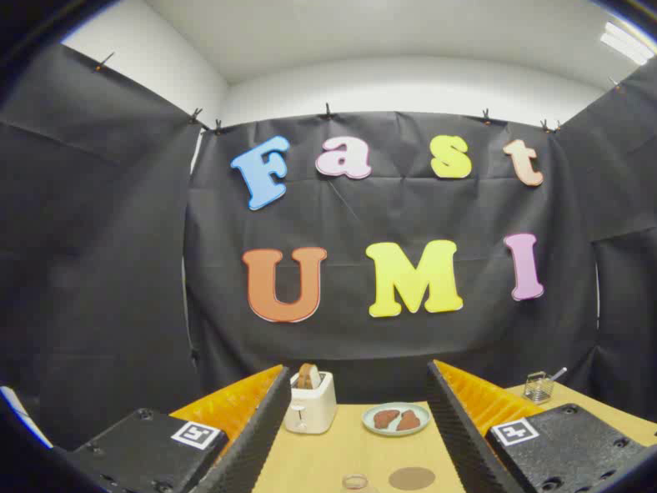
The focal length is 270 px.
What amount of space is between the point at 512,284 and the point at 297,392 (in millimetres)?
869

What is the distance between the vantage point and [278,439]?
1.785ft

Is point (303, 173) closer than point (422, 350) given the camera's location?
No

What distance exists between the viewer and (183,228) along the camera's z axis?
100.5cm

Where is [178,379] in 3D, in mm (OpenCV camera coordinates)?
(-583, 556, 770)

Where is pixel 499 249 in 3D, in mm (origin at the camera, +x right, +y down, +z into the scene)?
(656, 9, 889)

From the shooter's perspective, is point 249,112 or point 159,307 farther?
point 249,112

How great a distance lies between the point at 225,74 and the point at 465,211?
2.548 metres

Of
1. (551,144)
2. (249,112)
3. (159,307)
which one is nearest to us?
(159,307)

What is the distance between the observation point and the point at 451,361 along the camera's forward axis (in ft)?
2.677

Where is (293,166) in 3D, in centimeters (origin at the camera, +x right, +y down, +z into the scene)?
(-15.4, -38.7, 108.3)

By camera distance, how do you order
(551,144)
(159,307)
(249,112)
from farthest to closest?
(249,112)
(551,144)
(159,307)

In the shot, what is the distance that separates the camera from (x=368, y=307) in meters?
0.908

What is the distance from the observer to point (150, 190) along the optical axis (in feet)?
2.826

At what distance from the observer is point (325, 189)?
103.9 cm

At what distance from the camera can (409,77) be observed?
1.601m

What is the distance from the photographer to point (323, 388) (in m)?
0.657

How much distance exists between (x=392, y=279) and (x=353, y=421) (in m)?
0.581

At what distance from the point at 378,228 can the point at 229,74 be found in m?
2.379

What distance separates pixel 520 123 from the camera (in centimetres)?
102.6

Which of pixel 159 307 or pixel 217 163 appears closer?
pixel 159 307

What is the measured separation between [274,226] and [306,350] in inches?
21.36

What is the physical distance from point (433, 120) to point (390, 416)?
1.404 m
